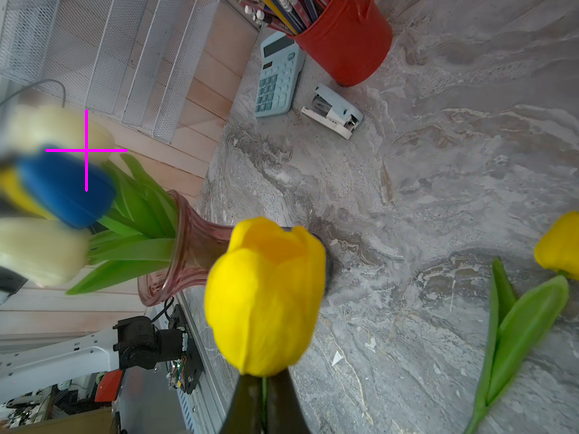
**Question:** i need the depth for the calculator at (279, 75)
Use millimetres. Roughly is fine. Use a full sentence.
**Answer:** In camera coordinates, the calculator at (279, 75) has a depth of 491 mm.

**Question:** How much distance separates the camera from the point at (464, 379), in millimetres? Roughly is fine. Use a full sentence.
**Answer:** The estimated depth of the point at (464, 379) from the camera is 224 mm.

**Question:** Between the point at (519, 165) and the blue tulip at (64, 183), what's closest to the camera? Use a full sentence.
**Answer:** Of the point at (519, 165) and the blue tulip at (64, 183), nearest the camera position is the blue tulip at (64, 183).

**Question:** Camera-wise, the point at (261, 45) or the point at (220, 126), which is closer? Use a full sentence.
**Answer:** For the point at (261, 45) versus the point at (220, 126), closer to the camera is the point at (261, 45).

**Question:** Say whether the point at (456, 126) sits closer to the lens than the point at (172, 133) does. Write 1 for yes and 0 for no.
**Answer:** 1

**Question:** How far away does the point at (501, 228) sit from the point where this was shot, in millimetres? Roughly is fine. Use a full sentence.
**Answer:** The photo places the point at (501, 228) at a depth of 229 mm.

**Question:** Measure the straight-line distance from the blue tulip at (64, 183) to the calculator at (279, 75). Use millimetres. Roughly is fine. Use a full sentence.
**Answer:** From the blue tulip at (64, 183) to the calculator at (279, 75) it is 465 mm.

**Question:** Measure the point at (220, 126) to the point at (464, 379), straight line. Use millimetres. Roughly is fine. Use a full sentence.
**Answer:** distance from the point at (220, 126) to the point at (464, 379) is roughly 752 mm

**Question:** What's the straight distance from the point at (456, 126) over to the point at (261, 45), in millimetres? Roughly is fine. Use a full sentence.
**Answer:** The Euclidean distance from the point at (456, 126) to the point at (261, 45) measures 453 mm.

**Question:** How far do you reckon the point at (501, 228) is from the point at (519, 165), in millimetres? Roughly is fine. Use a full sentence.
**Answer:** Going straight from the point at (501, 228) to the point at (519, 165) covers 52 mm.

